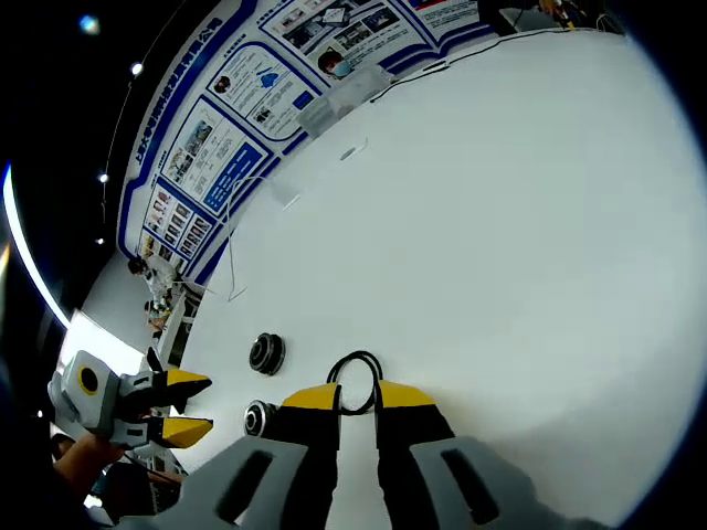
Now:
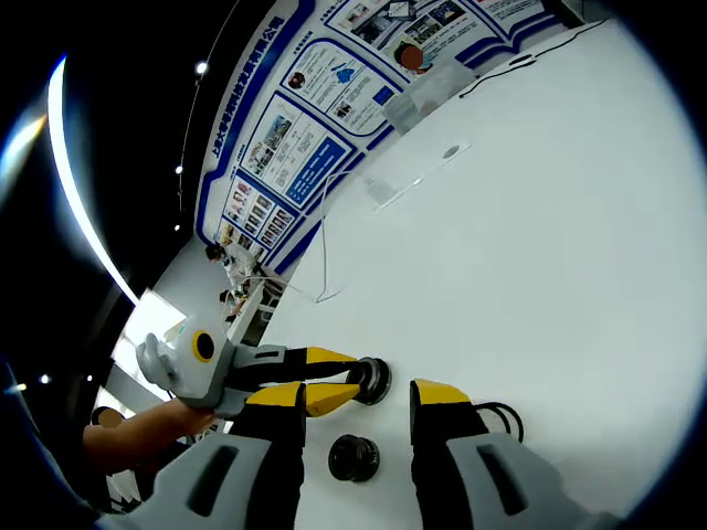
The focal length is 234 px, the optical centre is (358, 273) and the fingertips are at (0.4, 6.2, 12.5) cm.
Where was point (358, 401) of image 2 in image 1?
[258, 371]
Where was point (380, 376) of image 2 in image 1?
[274, 348]
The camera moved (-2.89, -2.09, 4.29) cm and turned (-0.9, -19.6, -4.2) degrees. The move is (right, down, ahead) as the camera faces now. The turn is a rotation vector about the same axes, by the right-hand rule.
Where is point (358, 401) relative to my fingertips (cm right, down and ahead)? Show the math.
Match in image 1: (258, 371)
Lens distortion: significant, but it mostly cancels in the depth
With the camera's turn undone = (258, 371) rotated by (0.9, 19.6, 4.2) degrees = (338, 355)
Disparity in y = 355 − 401 = -46 px
Pixels from centre = 355 − 273 = 82 px
Depth = (focal length × move down − pixels from centre × move ahead) ÷ disparity = (234 × (-2.09) − 82 × 4.29) ÷ (-46) = (-489.06 − 351.78) ÷ (-46) = -840.84 ÷ (-46) = 18.3 cm
Right of the camera ≈ 0.0 cm
Down from the camera ≈ 11.2 cm
From the fingertips = (right, down, depth) − fingertips = (0.0, 11.2, 18.3) − (0.4, 6.2, 12.5) = (-0.4, 5.0, 5.8) cm
Between the fingers? no
